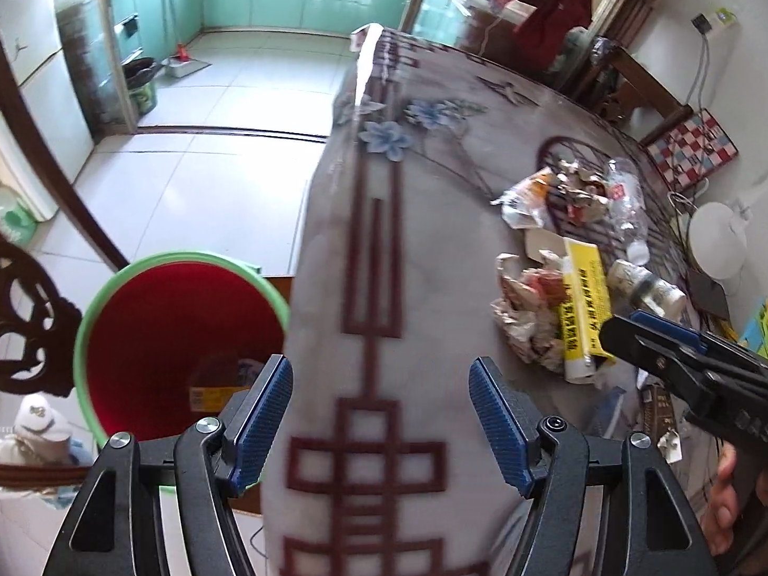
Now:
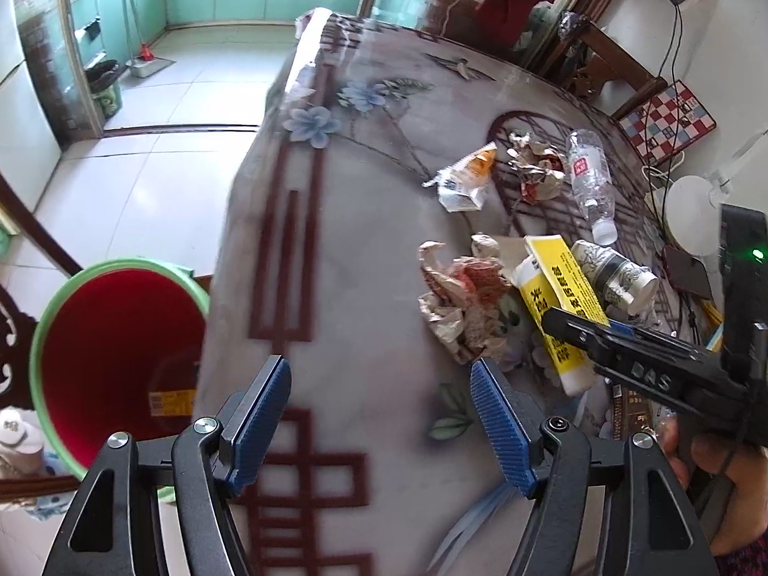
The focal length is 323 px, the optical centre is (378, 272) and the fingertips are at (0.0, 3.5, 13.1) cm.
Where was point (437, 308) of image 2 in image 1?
[511, 312]
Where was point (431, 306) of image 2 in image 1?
[504, 310]
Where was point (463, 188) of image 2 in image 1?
[524, 208]
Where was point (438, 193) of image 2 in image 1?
[502, 211]
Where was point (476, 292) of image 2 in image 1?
[545, 299]
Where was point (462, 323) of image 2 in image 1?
[534, 325]
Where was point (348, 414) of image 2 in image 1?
[431, 405]
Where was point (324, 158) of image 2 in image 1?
[401, 170]
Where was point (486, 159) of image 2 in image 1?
[544, 182]
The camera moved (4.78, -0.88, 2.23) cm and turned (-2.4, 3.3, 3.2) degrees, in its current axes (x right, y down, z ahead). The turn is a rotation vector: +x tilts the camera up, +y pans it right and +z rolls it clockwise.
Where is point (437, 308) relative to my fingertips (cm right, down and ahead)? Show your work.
Match in image 1: (511, 312)
Lens distortion: too large to triangulate
Depth by eye ≈ 20.7 cm
Right of the camera = (x − centre x) × depth ÷ focal length = (437 − 378) × 20.7 ÷ 323 = 3.8 cm
Down from the camera = (y − centre y) × depth ÷ focal length = (308 − 272) × 20.7 ÷ 323 = 2.3 cm
Offset = (right, down, depth) − fingertips = (3.8, 2.3, 20.7) − (0.0, 3.5, 13.1) = (3.8, -1.2, 7.6) cm
Is that point where the fingertips would close? no
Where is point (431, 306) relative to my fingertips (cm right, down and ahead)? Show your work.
Match in image 1: (504, 310)
Lens distortion: too large to triangulate
Depth by eye ≈ 21.3 cm
Right of the camera = (x − centre x) × depth ÷ focal length = (431 − 378) × 21.3 ÷ 323 = 3.5 cm
Down from the camera = (y − centre y) × depth ÷ focal length = (306 − 272) × 21.3 ÷ 323 = 2.2 cm
Offset = (right, down, depth) − fingertips = (3.5, 2.2, 21.3) − (0.0, 3.5, 13.1) = (3.5, -1.3, 8.2) cm
Is that point where the fingertips would close? no
